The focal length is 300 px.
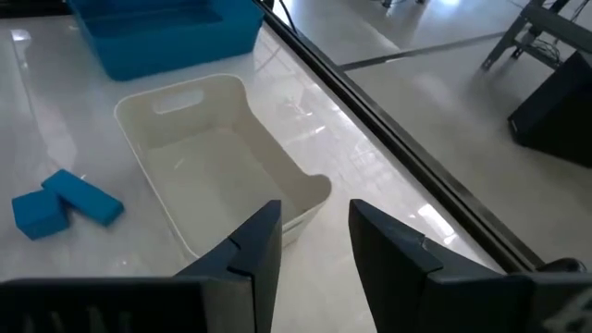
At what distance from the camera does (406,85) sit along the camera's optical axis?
6.891ft

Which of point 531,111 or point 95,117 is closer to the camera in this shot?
point 95,117

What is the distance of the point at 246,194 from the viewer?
0.337 metres

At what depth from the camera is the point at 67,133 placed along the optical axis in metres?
0.341

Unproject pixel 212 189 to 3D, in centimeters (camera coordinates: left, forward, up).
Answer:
(9.0, 33.3, -2.7)

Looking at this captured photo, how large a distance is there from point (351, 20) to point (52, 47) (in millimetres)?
2539

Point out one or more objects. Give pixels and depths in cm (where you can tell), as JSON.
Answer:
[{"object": "clear bin", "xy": [217, 176]}, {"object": "blue bin", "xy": [167, 33], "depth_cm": 39.4}]

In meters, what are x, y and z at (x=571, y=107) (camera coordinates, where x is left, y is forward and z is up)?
(-1.553, 1.672, 0.317)

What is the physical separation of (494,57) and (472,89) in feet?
1.719

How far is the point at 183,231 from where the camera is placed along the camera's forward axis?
0.970 ft

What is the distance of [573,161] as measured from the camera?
192.2cm

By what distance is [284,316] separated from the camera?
0.268 metres

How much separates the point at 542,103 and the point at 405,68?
871 mm

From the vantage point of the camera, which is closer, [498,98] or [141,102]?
[141,102]

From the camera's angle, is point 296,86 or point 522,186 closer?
point 296,86

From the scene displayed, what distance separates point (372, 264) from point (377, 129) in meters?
0.384

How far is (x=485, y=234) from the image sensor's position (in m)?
0.363

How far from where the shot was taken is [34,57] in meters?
0.405
